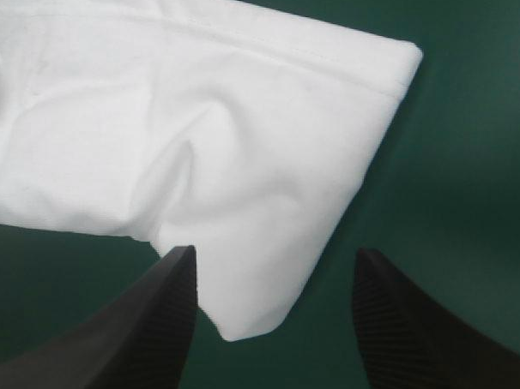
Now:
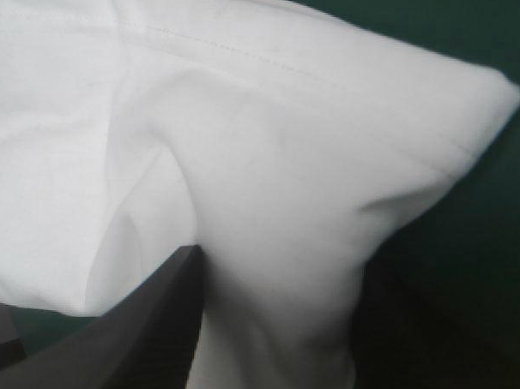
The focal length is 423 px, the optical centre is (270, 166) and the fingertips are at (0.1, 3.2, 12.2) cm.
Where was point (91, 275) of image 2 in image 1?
[134, 194]
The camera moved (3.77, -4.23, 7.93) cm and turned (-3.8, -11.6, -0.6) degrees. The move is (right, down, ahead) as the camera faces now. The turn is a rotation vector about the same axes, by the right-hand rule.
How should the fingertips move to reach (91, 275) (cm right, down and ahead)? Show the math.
In image 1: (134, 194)
Lens distortion: small
Without the rotation = (134, 194) rotated by (3.8, 11.6, 0.6) degrees = (224, 164)
Parallax in x = 224 - 91 = 133 px
Pixels from centre = 224 - 270 = -46 px
Depth = (focal length · move right - pixels from centre · move ahead) / parallax = (423 · 3.77 - (-46) · 7.93) / 133 = (1594.71 - (-364.78)) / 133 = 1959.49 / 133 = 14.7 cm
Right of the camera = (x - centre x) · depth / focal length = (91 - 270) · 14.7 / 423 = -6.2 cm
Down from the camera = (y - centre y) · depth / focal length = (275 - 166) · 14.7 / 423 = 3.8 cm
Offset = (right, down, depth) - fingertips = (-6.2, 3.8, 14.7) - (0.1, 3.2, 12.2) = (-6.3, 0.6, 2.5) cm
Would the fingertips close on that exact spot? no
